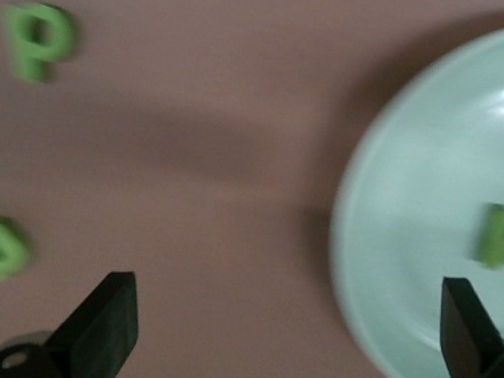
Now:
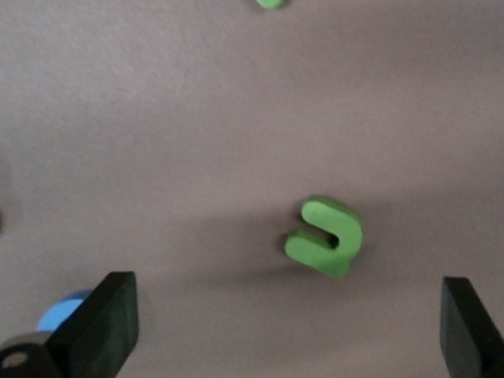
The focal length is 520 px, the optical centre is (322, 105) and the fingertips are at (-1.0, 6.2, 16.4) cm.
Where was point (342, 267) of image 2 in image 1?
[4, 276]
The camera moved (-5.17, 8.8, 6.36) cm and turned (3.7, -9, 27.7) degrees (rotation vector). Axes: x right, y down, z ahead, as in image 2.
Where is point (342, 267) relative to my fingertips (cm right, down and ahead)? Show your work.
Same point in image 1: (4, 276)
Lens distortion: small
With the camera's turn undone = (4, 276) rotated by (-3.7, 9, -27.7) degrees = (212, 407)
Shift in y = 407 − 267 = 140 px
Pixels from centre = 407 − 105 = 302 px
Depth = (focal length × move down − pixels from centre × move ahead) / shift = (520 × 8.8 − 302 × 6.36) / 140 = (4576 − 1920.72) / 140 = 2655.28 / 140 = 19.0 cm
Right of the camera = (x − centre x) × depth / focal length = (342 − 322) × 19.0 / 520 = 0.7 cm
Down from the camera = (y − centre y) × depth / focal length = (267 − 105) × 19.0 / 520 = 5.9 cm
Offset = (right, down, depth) − fingertips = (0.7, 5.9, 19.0) − (-1.0, 6.2, 16.4) = (1.7, -0.3, 2.6) cm
Between the fingers? no
